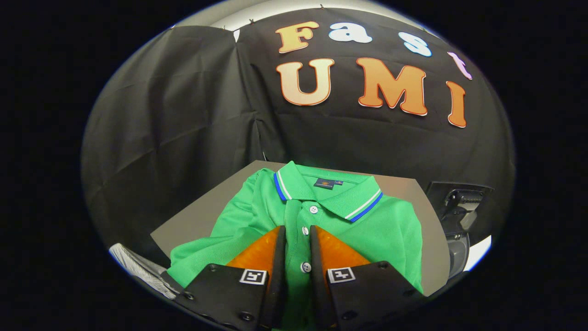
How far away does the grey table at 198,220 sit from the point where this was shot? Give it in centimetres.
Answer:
I'd say 21 cm.
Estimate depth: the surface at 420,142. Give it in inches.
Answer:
I'd estimate 24 in.
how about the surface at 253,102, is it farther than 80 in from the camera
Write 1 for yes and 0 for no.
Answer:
0
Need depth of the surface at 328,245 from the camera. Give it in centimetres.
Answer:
Around 10 cm.
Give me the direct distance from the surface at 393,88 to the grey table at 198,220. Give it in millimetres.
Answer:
They're about 936 mm apart.
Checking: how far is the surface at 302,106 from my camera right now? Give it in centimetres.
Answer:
83 cm from the camera.
